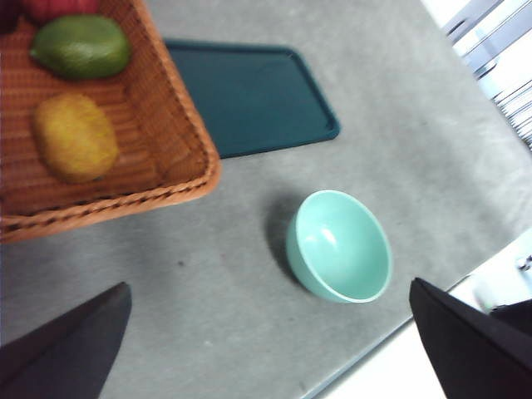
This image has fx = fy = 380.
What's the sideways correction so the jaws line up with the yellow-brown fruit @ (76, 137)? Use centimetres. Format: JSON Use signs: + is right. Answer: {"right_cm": -15.2}
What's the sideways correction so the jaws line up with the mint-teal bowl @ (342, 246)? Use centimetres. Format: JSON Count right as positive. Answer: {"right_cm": 8.0}
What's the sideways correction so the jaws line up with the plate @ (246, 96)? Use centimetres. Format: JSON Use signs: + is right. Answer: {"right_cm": -3.4}
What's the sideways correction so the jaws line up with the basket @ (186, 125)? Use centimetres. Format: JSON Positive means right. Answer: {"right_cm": -7.9}
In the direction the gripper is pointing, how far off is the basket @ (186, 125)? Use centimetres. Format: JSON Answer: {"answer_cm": 23.9}
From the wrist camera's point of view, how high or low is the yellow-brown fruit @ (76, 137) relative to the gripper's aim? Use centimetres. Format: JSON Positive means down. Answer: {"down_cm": -1.4}
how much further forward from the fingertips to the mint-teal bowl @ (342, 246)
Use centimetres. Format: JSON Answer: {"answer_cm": 28.6}
